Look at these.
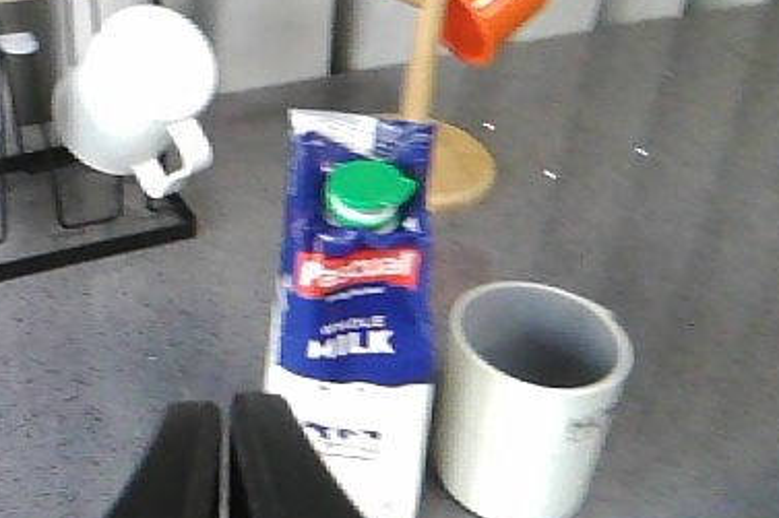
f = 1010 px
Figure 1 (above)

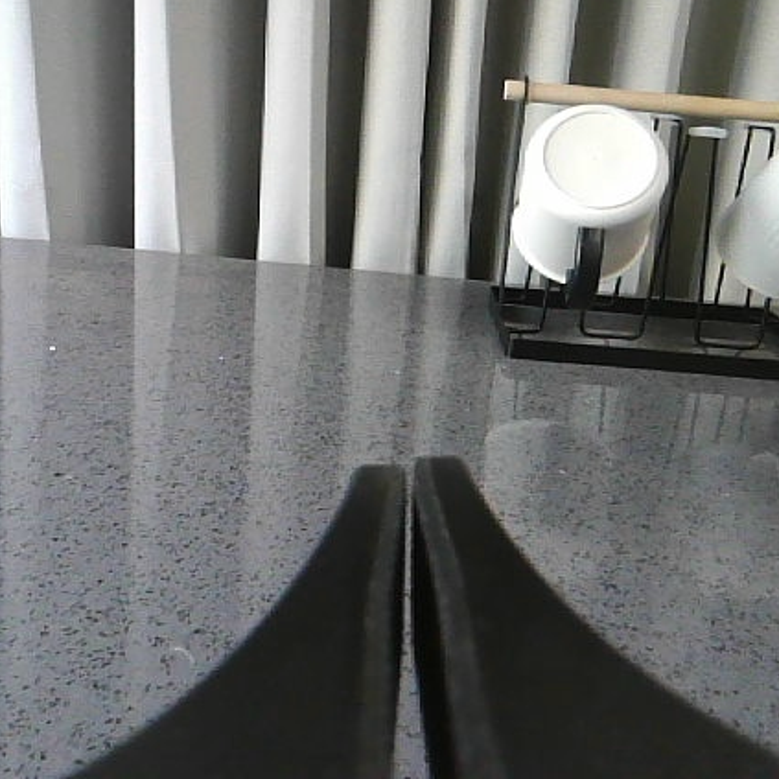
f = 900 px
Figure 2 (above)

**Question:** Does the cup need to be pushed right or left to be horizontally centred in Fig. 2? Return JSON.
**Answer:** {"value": "left"}

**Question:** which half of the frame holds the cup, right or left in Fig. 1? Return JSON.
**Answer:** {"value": "right"}

